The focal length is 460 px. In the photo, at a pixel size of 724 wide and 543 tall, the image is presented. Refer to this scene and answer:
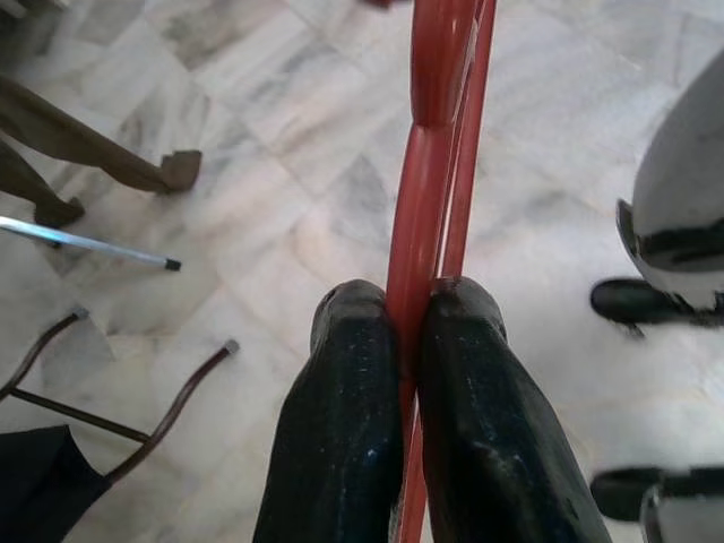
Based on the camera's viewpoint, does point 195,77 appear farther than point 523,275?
Yes

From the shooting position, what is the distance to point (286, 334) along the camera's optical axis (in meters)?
0.920

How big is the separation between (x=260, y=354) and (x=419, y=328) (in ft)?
2.909

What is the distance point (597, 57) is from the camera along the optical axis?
853mm

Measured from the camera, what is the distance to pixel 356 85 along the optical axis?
1025mm

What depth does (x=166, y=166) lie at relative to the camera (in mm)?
1133

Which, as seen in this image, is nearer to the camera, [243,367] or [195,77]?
[243,367]

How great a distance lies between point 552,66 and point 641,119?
0.197m

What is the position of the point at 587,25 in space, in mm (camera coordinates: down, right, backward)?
(-469, 420, -878)

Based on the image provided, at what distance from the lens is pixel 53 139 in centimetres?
87.6

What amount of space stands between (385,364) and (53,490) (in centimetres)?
50.2

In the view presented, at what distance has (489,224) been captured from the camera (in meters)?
0.831

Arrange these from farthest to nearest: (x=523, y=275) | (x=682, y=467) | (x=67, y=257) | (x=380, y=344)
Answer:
(x=67, y=257) > (x=523, y=275) > (x=682, y=467) > (x=380, y=344)

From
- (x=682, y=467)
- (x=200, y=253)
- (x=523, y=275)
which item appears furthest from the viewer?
(x=200, y=253)

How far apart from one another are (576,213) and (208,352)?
2.511 ft

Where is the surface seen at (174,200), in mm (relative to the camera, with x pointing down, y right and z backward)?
(-171, -477, -1132)

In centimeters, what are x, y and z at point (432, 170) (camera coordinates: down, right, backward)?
(-1.8, 1.2, -8.5)

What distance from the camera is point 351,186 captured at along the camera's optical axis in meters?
0.960

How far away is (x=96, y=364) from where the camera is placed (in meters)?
1.075

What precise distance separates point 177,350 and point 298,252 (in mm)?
345

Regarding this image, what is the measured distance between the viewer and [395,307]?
8.5cm

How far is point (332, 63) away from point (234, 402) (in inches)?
30.71

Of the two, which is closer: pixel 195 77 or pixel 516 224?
pixel 516 224
